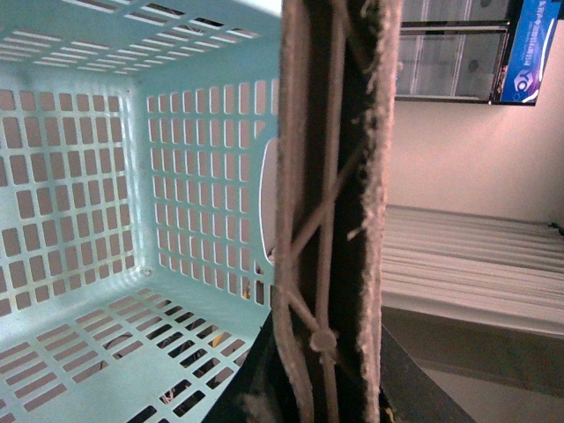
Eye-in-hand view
depth at the spot at pixel [242, 261]:
33.2 cm
depth at the basket at [89, 211]:
33.0 cm
the spot at pixel [256, 300] distance to camera:
33.8 cm
the spot at pixel [122, 339] depth value:
30.2 cm
estimated 3D distance, the spot at pixel [76, 87] to the basket at [89, 211]:
11.1 cm
